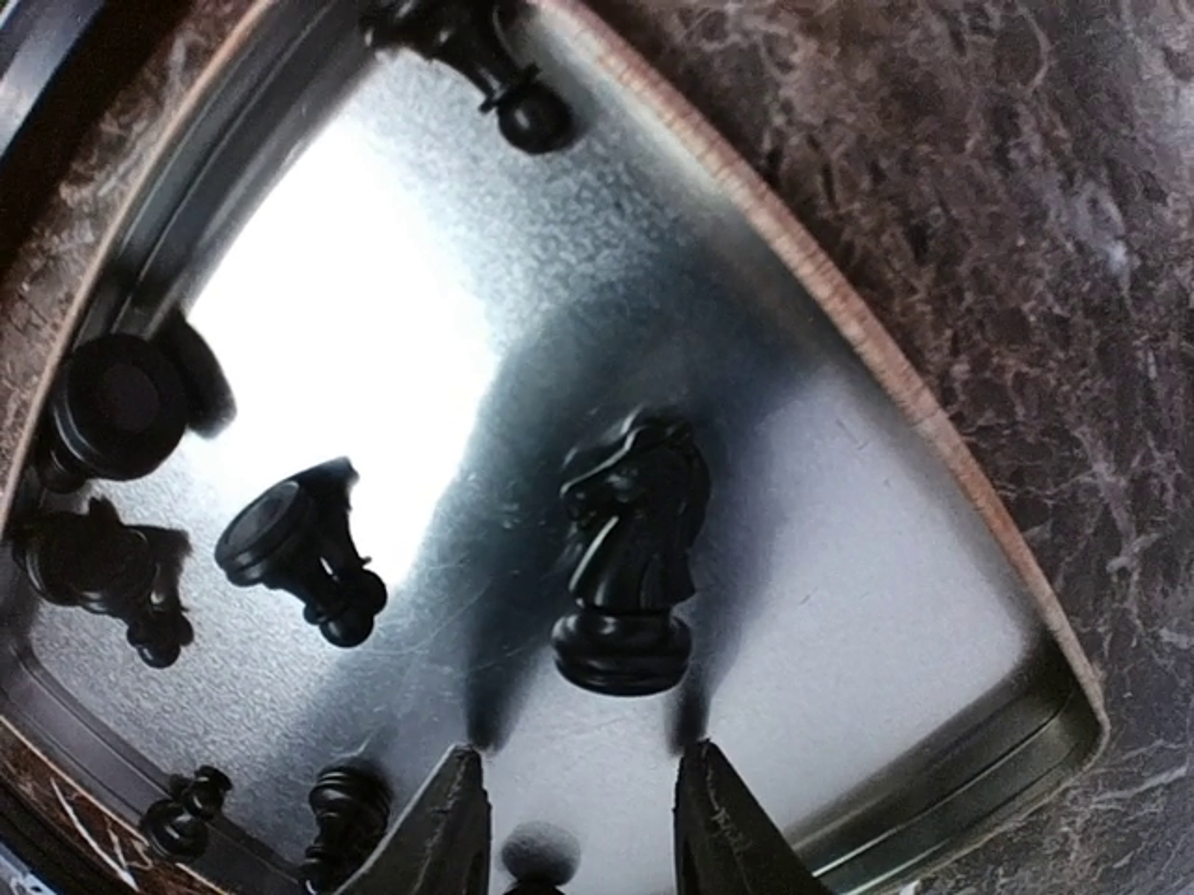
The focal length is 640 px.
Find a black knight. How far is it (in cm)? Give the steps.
Position in the image: (629, 549)
Edge pixels: (611, 693), (644, 412)
Size in pixels = sqrt((644 - 611)**2 + (693 - 412)**2) = 283 px
Actual size ~ 3.5 cm
Depth = focal length * actual size / size in pixels = 640 * 3.5 / 283 = 7.9 cm
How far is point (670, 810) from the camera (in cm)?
10.5
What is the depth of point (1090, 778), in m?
0.105
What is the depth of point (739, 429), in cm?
7.8
